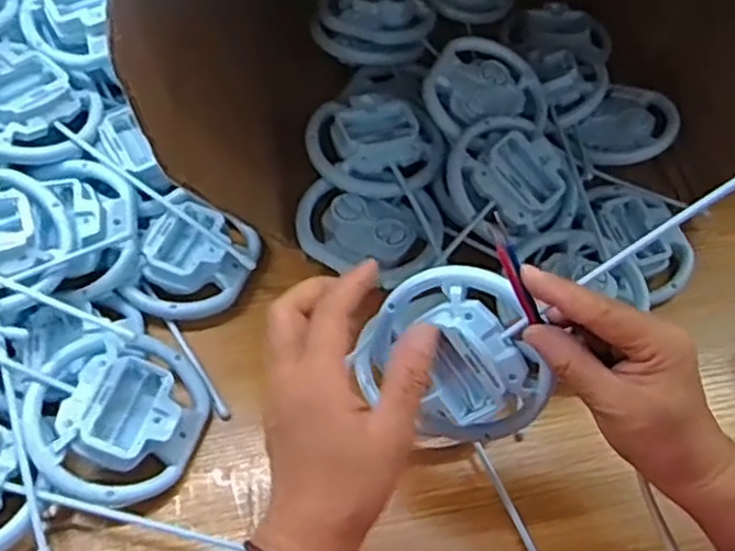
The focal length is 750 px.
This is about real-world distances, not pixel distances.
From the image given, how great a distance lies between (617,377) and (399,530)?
6.93 inches

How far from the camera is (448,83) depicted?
0.585m

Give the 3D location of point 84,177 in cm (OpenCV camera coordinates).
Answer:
(-19.5, -6.8, 54.2)

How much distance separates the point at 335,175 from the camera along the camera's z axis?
55.2 cm

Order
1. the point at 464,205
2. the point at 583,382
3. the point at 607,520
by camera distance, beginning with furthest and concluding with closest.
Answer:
the point at 464,205 > the point at 607,520 > the point at 583,382

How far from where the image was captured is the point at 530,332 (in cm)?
38.5

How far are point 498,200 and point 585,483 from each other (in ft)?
0.669

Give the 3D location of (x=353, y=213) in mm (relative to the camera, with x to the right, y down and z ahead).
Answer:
(-8, -44, 544)

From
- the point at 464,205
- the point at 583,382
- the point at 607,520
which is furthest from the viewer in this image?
the point at 464,205

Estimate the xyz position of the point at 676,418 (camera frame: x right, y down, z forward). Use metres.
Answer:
(0.151, 0.070, 0.355)

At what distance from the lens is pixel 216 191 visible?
500 mm

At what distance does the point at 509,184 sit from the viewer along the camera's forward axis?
53.5cm

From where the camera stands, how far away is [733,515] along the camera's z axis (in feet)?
1.176

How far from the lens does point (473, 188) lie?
54.5cm

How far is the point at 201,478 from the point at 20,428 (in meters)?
0.106

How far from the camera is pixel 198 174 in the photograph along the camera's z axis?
488mm

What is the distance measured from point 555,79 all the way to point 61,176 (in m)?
0.388

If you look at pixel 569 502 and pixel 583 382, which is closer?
pixel 583 382

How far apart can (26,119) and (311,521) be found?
0.356 metres

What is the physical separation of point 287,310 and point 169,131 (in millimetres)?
150

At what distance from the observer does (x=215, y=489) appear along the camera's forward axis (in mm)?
466

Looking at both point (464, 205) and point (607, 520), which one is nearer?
point (607, 520)
